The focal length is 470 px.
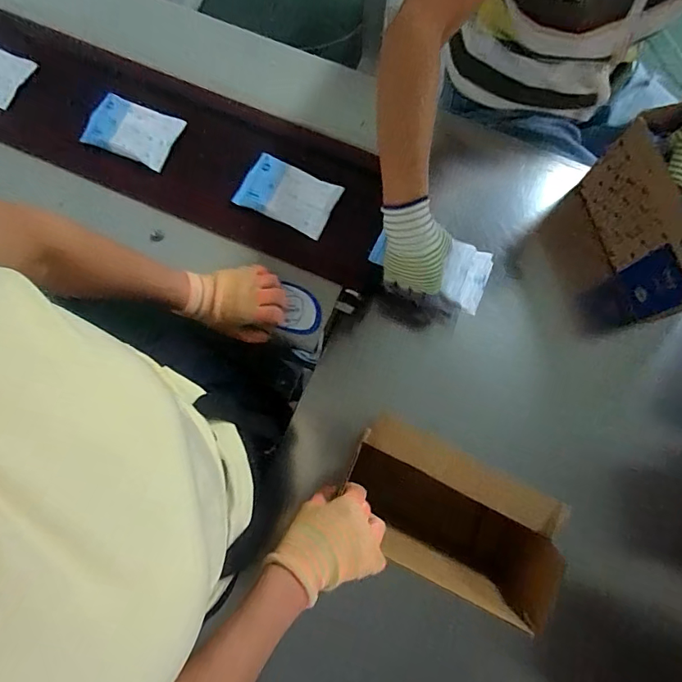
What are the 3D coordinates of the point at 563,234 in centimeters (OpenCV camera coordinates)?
(36.1, -17.2, 76.1)

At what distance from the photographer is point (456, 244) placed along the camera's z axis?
2.169 ft

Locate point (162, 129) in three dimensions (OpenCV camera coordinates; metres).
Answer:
(-0.256, -0.303, 0.673)

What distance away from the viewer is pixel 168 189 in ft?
2.200

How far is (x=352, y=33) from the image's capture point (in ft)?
4.189

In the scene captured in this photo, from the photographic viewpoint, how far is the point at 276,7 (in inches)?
50.50

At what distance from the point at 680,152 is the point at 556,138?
241 millimetres

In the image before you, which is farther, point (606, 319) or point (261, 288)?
point (606, 319)

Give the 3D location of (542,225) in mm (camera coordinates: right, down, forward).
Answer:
(337, -193, 785)

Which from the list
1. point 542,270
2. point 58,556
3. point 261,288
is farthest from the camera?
point 542,270

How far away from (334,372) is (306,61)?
18.83 inches

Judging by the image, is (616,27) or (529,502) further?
(616,27)

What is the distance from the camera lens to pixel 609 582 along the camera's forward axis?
4.206 ft

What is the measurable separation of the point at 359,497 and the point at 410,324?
337mm

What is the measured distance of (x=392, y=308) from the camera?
76.3cm

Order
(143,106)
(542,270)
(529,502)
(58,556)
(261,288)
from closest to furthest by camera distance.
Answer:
(58,556) < (529,502) < (261,288) < (143,106) < (542,270)

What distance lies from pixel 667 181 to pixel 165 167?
2.232ft

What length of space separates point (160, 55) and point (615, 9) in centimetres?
66.3

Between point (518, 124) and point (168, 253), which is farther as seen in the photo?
point (518, 124)

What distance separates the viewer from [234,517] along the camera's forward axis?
1.445 feet

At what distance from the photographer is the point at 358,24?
125.1 cm

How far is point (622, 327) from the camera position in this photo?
0.727 metres

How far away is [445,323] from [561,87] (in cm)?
41.5
